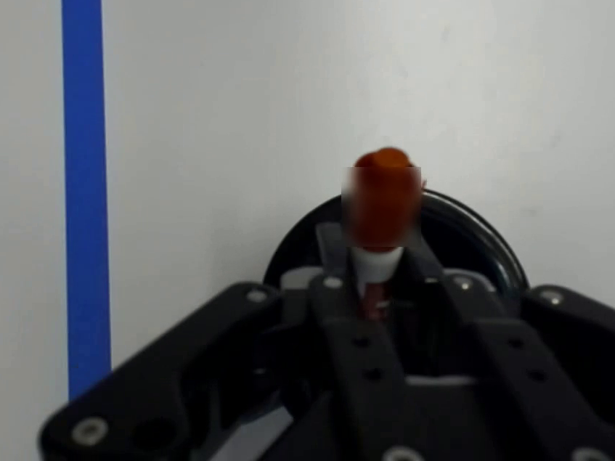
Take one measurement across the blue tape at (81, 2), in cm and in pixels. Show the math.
True size ≈ 2.3 cm
Edges: (65, 179), (105, 178)
Size in the image = sqrt((105 - 65)^2 + (179 - 178)^2) = 40 px
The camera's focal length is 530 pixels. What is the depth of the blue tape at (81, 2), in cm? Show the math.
Distance = focal length * true size / size in the image = 530 * 2.3 / 40 = 30.5 cm
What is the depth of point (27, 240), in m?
0.301
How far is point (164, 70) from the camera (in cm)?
30.9
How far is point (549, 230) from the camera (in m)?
0.289
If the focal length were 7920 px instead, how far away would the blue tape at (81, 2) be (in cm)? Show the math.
Distance = focal length * true size / size in the image = 7920 * 2.3 / 40 = 455.4 cm
